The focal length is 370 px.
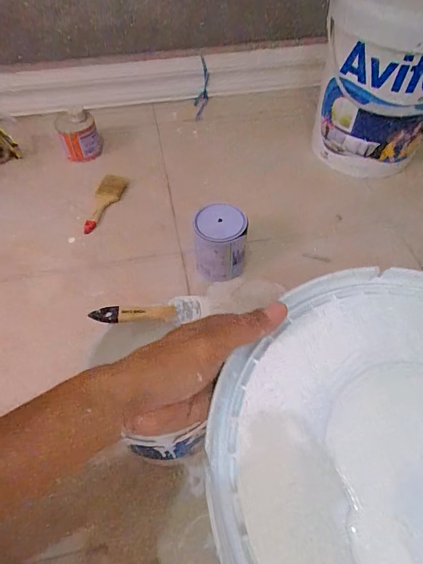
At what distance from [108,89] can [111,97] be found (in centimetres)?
2.9

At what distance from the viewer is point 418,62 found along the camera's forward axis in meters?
0.677

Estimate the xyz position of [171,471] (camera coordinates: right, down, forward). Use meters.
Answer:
(-0.060, 0.286, 0.553)

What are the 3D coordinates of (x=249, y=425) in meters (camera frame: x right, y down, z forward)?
(0.027, 0.103, 0.262)

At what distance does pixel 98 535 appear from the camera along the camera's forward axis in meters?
0.519

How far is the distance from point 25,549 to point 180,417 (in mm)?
417

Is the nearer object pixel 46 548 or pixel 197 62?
pixel 46 548

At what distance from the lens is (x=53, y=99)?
1.076 meters

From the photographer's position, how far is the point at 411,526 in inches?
8.90

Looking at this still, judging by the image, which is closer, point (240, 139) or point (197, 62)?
point (197, 62)

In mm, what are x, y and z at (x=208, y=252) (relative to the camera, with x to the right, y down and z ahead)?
(-5, -55, 689)

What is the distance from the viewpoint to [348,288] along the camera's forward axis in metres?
0.317

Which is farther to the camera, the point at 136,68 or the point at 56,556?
the point at 136,68

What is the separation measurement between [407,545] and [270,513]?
0.271ft

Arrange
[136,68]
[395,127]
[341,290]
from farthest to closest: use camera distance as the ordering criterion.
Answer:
[136,68] > [395,127] > [341,290]

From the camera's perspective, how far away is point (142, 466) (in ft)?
1.828

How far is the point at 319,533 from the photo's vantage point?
8.90 inches

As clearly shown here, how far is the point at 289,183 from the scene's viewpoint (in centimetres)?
107.4

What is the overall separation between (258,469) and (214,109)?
3.535 feet

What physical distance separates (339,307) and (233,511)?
174mm

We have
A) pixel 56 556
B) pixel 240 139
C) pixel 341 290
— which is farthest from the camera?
pixel 240 139

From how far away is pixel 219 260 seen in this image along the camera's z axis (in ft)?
2.304

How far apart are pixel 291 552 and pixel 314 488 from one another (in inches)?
1.53
